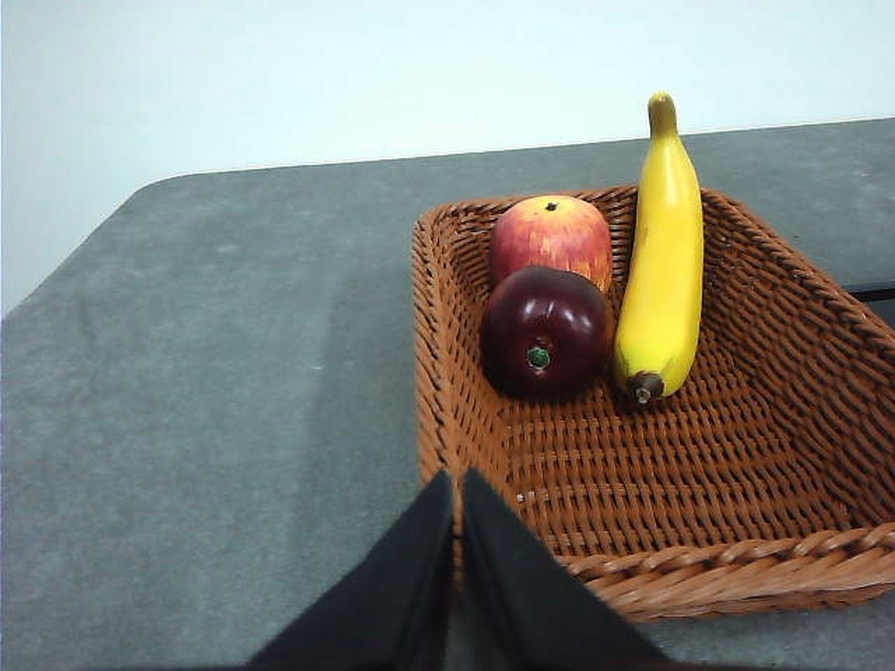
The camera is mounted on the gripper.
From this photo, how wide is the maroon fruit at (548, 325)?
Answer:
6.2 cm
